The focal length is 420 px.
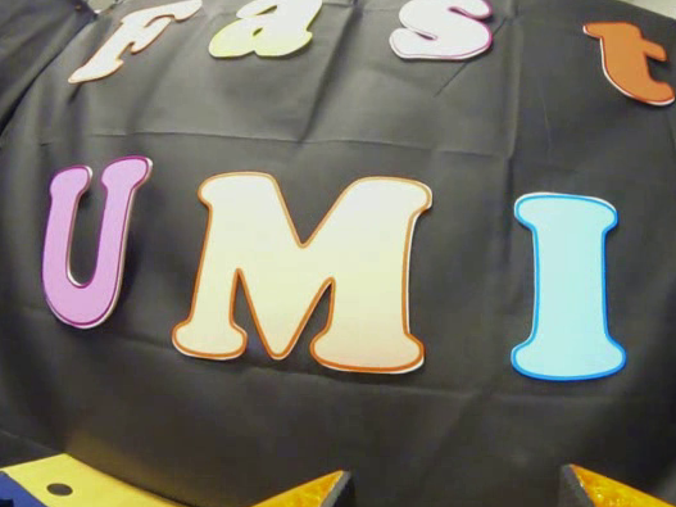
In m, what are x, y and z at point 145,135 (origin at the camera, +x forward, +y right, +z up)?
(0.686, -0.381, 0.252)

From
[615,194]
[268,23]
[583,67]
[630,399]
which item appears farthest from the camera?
[268,23]

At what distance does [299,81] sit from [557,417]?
74.7cm

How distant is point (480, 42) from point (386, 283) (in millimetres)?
566

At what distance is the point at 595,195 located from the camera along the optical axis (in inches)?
21.39

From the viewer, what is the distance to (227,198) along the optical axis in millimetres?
623

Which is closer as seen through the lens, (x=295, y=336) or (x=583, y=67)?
(x=295, y=336)

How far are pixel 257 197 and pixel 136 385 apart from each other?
390mm

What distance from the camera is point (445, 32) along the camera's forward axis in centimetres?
69.2

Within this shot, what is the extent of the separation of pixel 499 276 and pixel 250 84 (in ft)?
1.916

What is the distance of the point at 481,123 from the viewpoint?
0.609 meters

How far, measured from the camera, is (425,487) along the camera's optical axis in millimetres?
472

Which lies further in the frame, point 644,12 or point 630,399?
point 644,12

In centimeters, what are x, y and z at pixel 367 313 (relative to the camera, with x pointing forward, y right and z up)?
(53.7, 3.8, -9.0)

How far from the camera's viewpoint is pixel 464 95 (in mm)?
633

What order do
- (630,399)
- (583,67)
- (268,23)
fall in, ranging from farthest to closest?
(268,23) > (583,67) > (630,399)

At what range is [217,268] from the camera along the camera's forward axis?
58.9 cm

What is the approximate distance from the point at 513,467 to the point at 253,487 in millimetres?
393

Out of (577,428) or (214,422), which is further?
(214,422)

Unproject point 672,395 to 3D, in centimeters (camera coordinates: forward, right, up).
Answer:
(43.0, 49.7, -24.6)

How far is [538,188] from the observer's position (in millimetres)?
561

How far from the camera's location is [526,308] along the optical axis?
1.655 feet

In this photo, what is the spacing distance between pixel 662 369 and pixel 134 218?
0.892m
